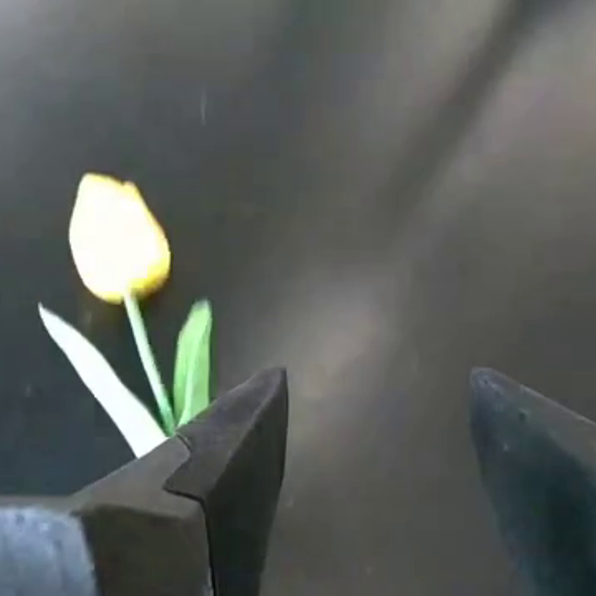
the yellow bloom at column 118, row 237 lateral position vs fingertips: Left by 9.9 cm
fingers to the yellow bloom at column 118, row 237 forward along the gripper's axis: 11.5 cm
